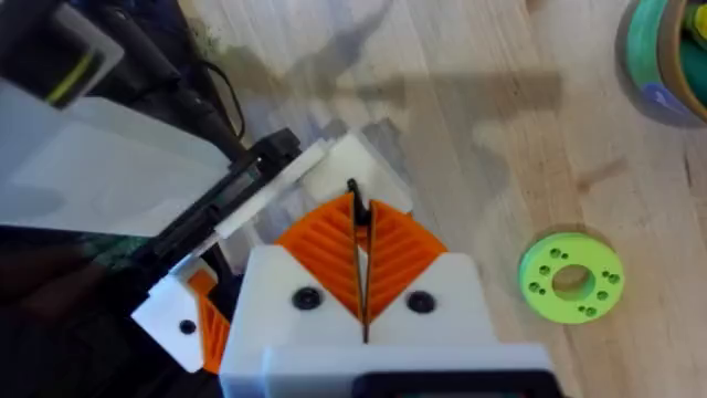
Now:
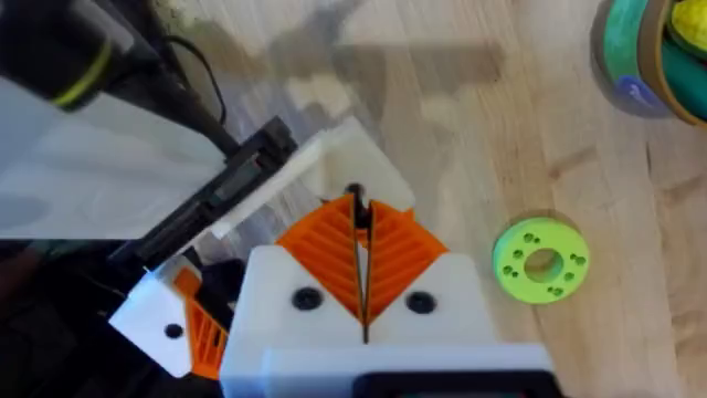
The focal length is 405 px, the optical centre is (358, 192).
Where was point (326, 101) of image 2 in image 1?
[347, 119]
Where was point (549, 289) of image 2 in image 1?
[581, 308]
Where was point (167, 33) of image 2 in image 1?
[202, 58]
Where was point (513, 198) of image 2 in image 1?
[539, 212]
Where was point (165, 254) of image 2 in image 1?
[181, 254]
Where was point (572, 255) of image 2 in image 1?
[605, 273]
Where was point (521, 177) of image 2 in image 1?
[547, 191]
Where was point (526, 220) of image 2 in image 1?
[553, 235]
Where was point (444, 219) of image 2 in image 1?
[468, 234]
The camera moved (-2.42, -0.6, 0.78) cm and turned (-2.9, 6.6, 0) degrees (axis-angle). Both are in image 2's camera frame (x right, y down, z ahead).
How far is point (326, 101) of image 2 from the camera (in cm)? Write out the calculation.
In image 1: (347, 119)
Lens distortion: small
With the camera's turn undone = (347, 119) rotated by (2.9, -6.6, 0) degrees = (300, 97)
Parallax in x = 300 - 326 = -26 px
Pixels from centre = 300 - 358 = -58 px
Depth = (focal length * move right - pixels from centre * move ahead) / parallax = (405 * (-2.42) - (-58) * 0.78) / (-26) = (-980.1 - (-45.24)) / (-26) = -934.86 / (-26) = 36.0 cm
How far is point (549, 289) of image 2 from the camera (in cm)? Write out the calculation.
In image 1: (581, 308)
Lens distortion: small
With the camera's turn undone = (581, 308) rotated by (2.9, -6.6, 0) degrees = (521, 281)
Parallax in x = 521 - 549 = -28 px
Pixels from centre = 521 - 358 = 163 px
Depth = (focal length * move right - pixels from centre * move ahead) / parallax = (405 * (-2.42) - 163 * 0.78) / (-28) = (-980.1 - 127.14) / (-28) = -1107.24 / (-28) = 39.5 cm
